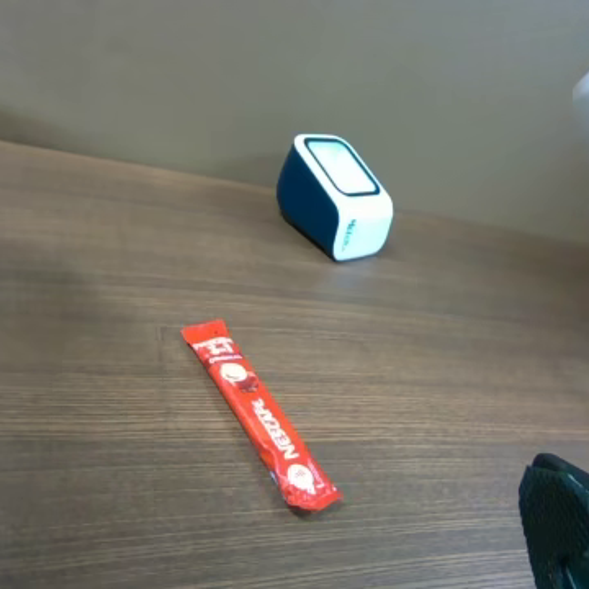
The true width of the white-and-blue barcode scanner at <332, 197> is 13.7 cm.
